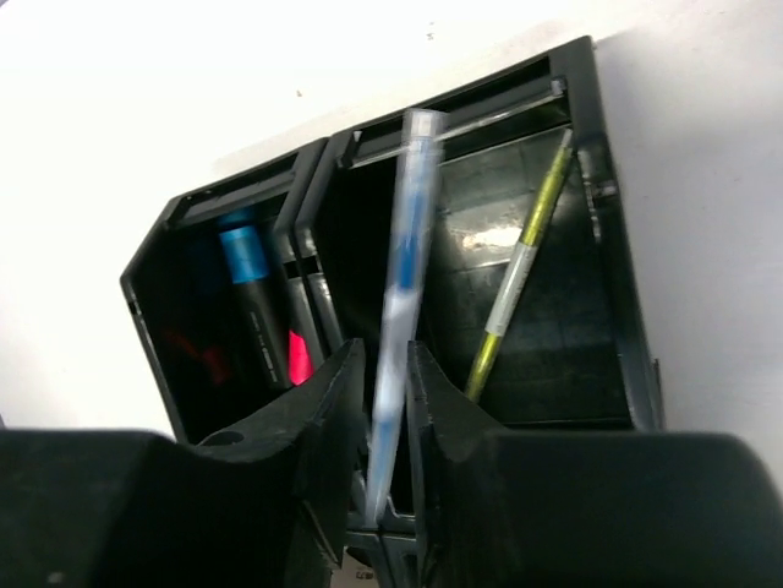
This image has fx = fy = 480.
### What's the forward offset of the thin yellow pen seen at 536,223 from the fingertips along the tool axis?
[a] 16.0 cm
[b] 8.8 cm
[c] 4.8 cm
b

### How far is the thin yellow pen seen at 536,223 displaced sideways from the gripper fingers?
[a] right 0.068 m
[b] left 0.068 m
a

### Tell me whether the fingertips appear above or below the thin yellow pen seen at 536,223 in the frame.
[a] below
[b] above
a

